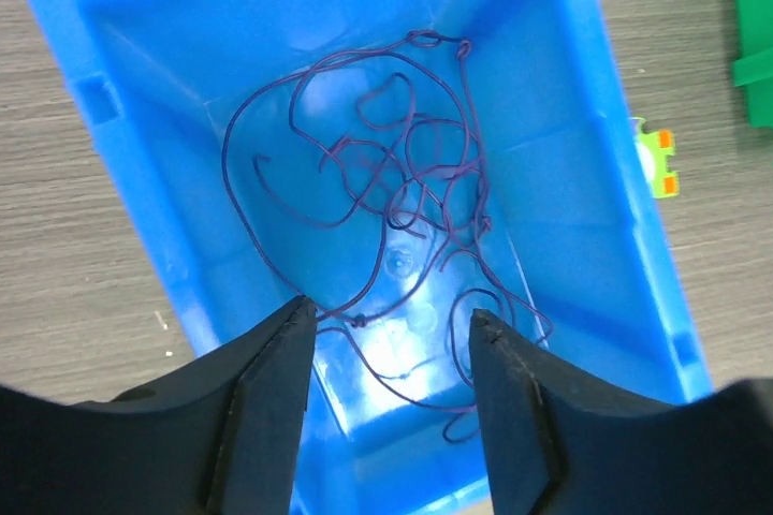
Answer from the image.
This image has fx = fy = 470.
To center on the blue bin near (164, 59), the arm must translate left.
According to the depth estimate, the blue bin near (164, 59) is 0.165 m from the camera.
